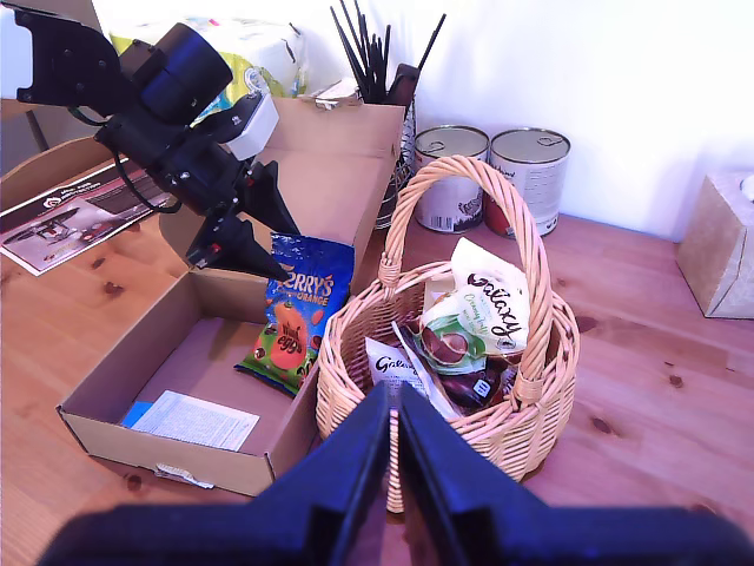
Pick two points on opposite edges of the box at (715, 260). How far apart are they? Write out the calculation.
Actual span ≈ 15.5 cm
Edges: (715, 173), (715, 316)
Span in the image = 316 - 173 = 143 px
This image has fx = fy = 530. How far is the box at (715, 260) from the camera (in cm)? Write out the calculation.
Depth = focal length · actual span / span in the image = 530 · 15.5 / 143 = 57.4 cm
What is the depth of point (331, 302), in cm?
51.3
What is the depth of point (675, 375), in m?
0.53
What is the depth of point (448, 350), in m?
0.42
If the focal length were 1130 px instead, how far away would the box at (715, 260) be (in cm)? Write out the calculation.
Depth = focal length · actual span / span in the image = 1130 · 15.5 / 143 = 122.5 cm
